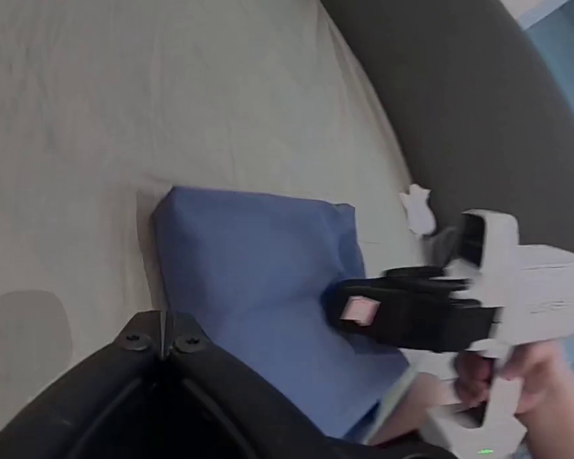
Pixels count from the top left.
Please identify which of the spot at pixel (347, 129) and the spot at pixel (376, 115) is nearest the camera. Answer in a sentence. Pretty sure it's the spot at pixel (347, 129).
Between the spot at pixel (327, 160) and the spot at pixel (401, 141), which is further from where the shot was taken? Answer in a sentence. The spot at pixel (401, 141) is more distant.
Which is farther away in this picture, the spot at pixel (67, 176) or the spot at pixel (313, 349)? Answer in a sentence. The more distant is the spot at pixel (313, 349).
how far away is the spot at pixel (175, 75) from the camera in this shot
Tell me briefly. Roughly 10.1 in.
Between the spot at pixel (327, 160) and the spot at pixel (347, 129), how far is it? Tell me briefly. About 7.4 in apart.
